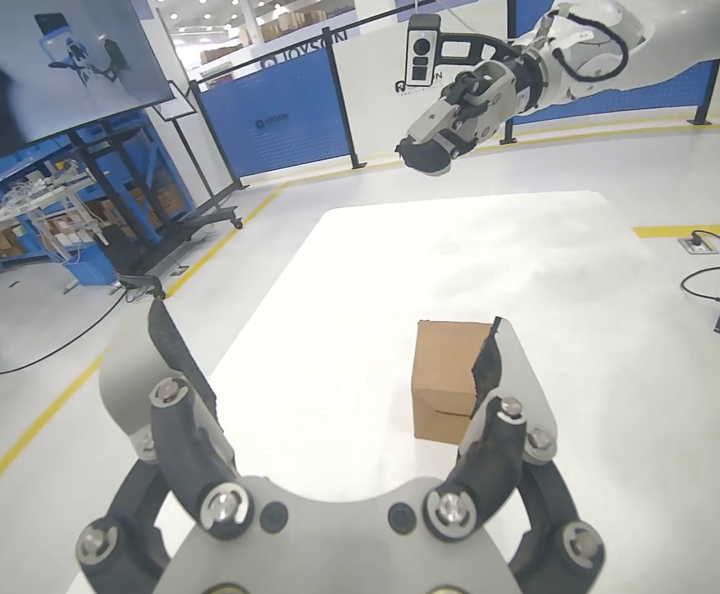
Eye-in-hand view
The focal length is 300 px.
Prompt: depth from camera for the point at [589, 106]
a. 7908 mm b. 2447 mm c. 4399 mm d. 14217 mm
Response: b

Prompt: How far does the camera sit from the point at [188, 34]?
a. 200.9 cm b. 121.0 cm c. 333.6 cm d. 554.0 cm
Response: c

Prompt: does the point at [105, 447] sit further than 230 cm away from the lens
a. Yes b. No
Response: b

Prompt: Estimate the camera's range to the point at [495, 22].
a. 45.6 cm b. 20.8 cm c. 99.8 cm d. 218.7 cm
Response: d

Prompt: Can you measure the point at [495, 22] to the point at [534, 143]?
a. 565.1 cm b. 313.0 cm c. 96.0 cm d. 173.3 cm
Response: c

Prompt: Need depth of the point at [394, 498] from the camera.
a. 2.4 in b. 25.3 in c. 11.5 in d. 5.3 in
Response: a

